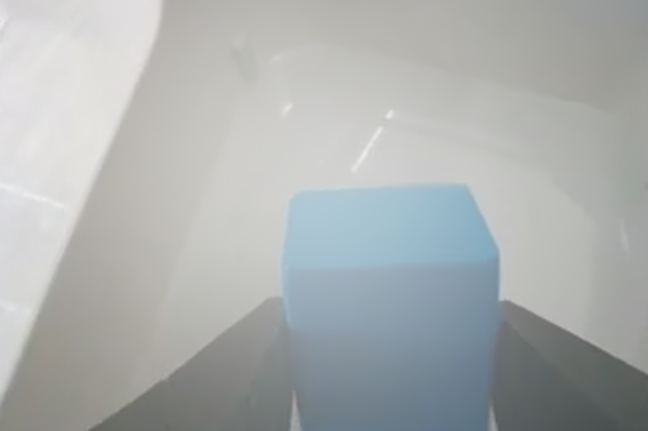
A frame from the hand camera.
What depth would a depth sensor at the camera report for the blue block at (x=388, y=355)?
0.097 m.

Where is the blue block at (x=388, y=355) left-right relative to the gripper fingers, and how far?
Left by 0.002 m.

